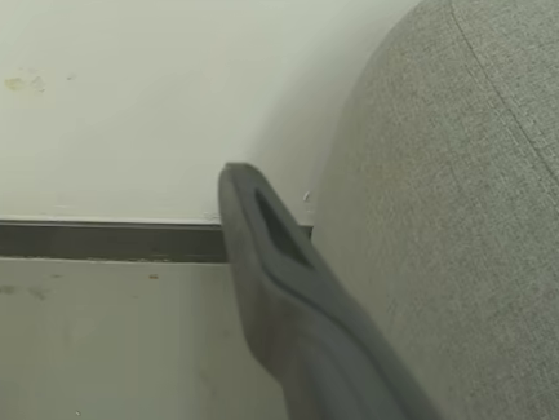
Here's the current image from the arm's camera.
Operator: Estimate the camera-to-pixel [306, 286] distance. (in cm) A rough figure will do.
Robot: 9 cm
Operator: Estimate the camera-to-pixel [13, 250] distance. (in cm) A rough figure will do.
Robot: 59 cm
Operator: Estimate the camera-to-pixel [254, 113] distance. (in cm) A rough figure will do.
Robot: 51 cm
